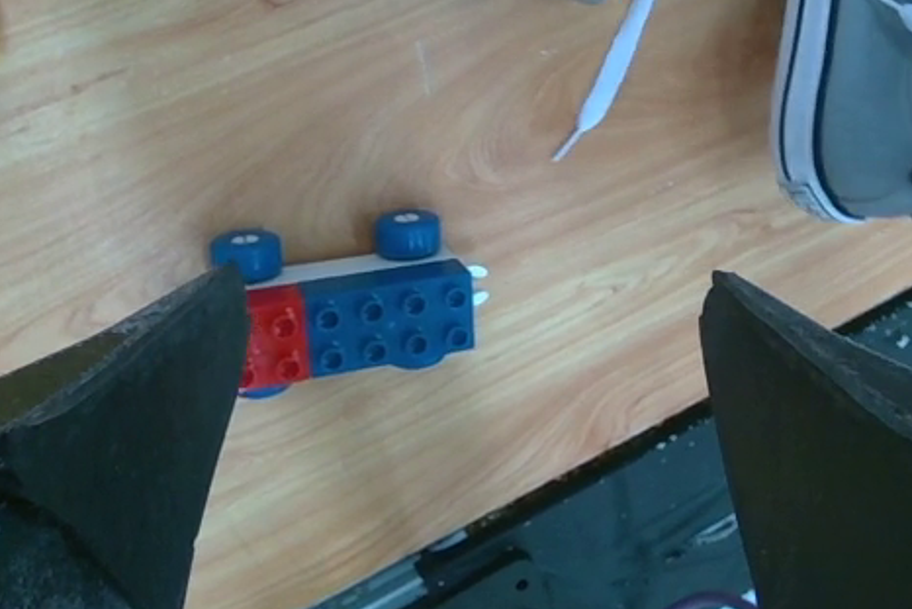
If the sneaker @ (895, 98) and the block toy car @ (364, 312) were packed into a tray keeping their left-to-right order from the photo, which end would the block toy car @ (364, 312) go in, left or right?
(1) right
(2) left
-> 2
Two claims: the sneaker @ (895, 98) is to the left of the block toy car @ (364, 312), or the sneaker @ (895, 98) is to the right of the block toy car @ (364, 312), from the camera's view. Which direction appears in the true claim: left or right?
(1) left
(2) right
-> 2
